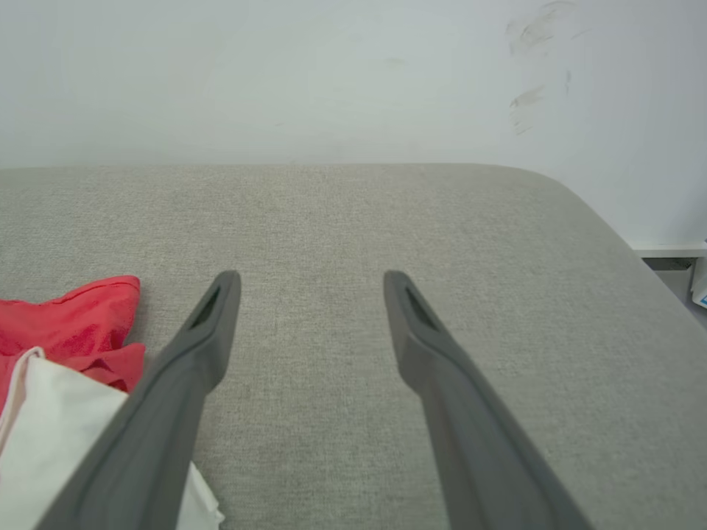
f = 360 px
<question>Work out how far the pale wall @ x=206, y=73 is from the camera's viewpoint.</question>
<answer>18.8 inches</answer>
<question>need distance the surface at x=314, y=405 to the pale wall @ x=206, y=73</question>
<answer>18.9 inches</answer>
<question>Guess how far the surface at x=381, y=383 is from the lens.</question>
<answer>8.5 inches</answer>
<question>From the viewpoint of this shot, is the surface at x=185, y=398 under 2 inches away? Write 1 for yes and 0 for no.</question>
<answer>0</answer>
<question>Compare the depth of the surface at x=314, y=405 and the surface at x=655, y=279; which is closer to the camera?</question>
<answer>the surface at x=314, y=405</answer>
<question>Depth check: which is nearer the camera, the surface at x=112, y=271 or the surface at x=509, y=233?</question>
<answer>the surface at x=112, y=271</answer>
